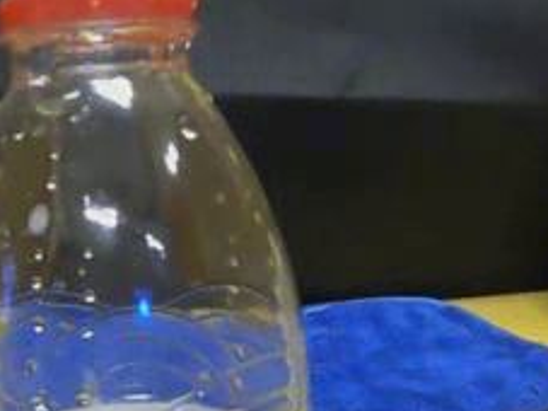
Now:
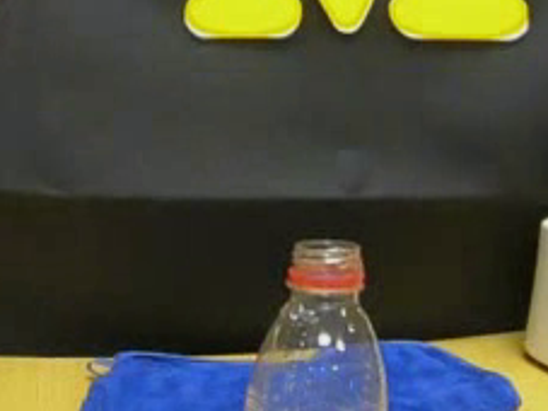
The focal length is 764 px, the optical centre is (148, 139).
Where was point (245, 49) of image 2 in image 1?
out of view
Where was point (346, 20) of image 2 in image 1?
out of view
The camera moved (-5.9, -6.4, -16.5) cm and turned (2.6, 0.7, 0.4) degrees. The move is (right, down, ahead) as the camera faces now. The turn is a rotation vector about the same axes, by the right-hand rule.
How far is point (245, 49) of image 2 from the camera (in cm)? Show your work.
In image 1: out of view, so can't triangulate
Depth ≈ 65.1 cm
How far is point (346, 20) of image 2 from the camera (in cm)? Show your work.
In image 1: out of view, so can't triangulate
Depth ≈ 64.5 cm
